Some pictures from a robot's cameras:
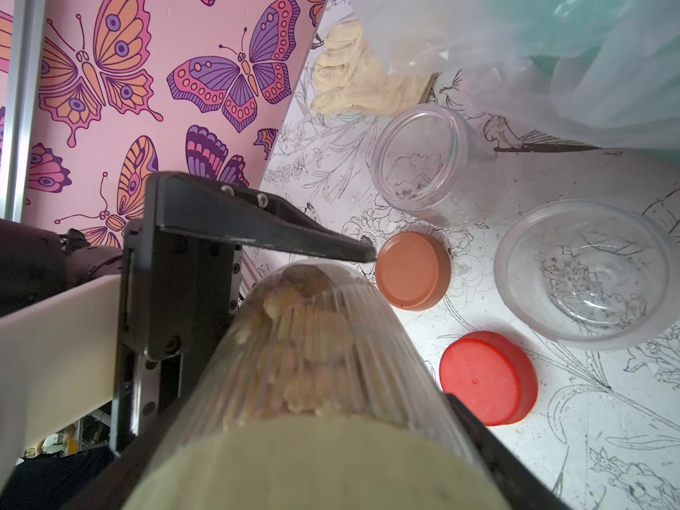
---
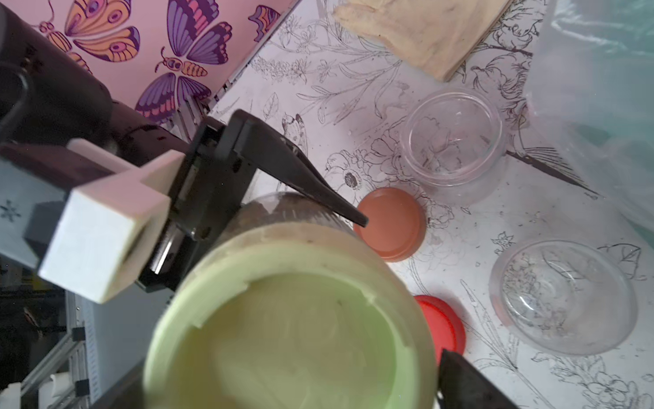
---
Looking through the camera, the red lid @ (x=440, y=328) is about 30 centimeters away.
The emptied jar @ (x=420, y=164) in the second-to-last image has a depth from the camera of 24 centimeters.
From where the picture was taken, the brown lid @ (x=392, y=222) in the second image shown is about 36 centimeters away.
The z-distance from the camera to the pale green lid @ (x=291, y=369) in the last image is 9 centimeters.
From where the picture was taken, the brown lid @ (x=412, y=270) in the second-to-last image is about 32 centimeters away.
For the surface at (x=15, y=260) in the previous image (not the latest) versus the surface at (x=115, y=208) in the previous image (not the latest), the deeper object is the surface at (x=115, y=208) in the previous image (not the latest).
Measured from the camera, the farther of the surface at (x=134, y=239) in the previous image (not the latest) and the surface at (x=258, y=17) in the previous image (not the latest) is the surface at (x=258, y=17) in the previous image (not the latest).
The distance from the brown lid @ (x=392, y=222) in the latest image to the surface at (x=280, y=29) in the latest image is 41 centimeters.
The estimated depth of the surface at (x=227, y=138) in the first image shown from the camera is 61 centimeters.
